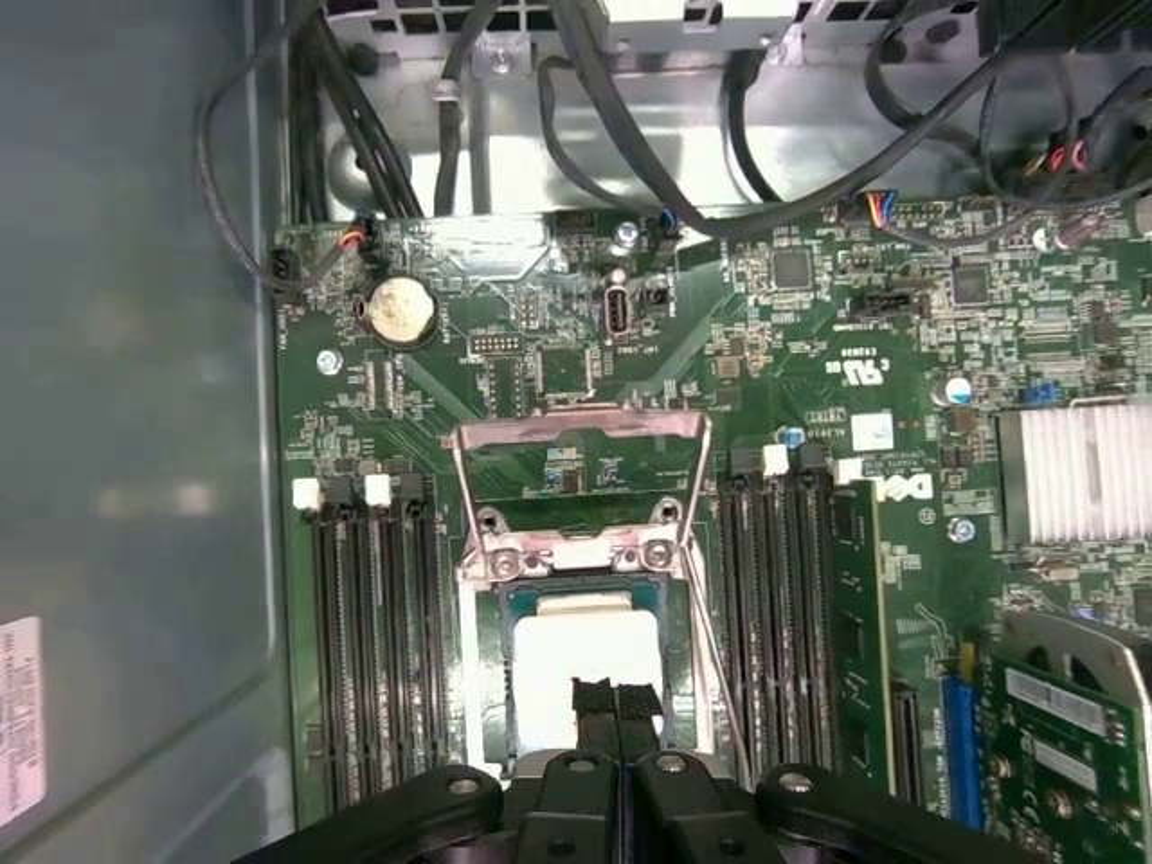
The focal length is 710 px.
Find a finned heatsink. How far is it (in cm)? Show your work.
Pixel: (1077, 463)
Endpoints: (1075, 408), (1080, 541)
Span in the image = √((1080 - 1075)² + (541 - 408)²) = 133 px
Real span ≈ 4.2 cm
Depth = focal length × real span / span in the image = 710 × 4.2 / 133 = 22.4 cm
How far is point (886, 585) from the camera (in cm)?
22.6
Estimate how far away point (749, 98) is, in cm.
24.4
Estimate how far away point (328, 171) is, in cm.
24.1
